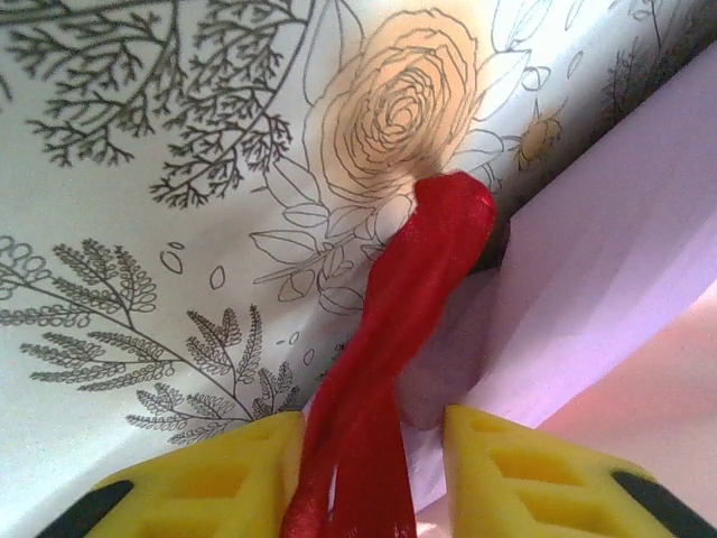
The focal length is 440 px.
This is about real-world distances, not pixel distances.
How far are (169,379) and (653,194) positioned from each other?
11.2 centimetres

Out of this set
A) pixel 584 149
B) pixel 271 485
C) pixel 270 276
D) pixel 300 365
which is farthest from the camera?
pixel 584 149

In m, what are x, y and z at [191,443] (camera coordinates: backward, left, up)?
(-0.114, 0.045, -0.046)

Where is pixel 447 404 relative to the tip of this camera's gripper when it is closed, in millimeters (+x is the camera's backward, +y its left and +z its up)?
(-6, -18, 4)

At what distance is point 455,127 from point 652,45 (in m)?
0.078

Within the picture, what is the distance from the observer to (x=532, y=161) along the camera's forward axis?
0.127 m

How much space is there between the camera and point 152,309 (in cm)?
7.8

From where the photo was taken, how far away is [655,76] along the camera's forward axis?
14.0 centimetres

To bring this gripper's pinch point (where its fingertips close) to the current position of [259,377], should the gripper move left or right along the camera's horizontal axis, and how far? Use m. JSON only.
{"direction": "left", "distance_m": 0.029}

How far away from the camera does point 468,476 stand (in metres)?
0.065

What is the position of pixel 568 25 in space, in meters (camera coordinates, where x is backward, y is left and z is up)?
(-0.096, -0.046, 0.054)

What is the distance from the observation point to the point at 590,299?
94 millimetres

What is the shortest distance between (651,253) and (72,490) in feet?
0.451

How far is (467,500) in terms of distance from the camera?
0.066 m

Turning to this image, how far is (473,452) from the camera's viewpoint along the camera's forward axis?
0.070 meters

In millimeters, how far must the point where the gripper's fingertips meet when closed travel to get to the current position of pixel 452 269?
39

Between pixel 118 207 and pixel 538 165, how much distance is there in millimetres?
114

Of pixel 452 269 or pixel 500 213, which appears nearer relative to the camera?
pixel 452 269

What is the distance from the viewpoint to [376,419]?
93mm

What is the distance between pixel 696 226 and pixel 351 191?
0.238ft

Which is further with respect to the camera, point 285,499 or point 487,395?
point 487,395

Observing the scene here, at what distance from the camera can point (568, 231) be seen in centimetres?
10.2

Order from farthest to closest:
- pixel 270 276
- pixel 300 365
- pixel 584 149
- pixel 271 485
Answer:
pixel 584 149 → pixel 300 365 → pixel 270 276 → pixel 271 485

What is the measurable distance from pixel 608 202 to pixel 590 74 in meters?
0.040

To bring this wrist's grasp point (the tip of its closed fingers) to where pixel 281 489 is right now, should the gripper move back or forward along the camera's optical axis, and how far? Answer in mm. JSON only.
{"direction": "back", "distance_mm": 24}

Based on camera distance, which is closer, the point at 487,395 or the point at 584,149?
the point at 487,395

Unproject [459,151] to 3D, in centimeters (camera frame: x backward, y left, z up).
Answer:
(-10.2, -2.3, 2.8)
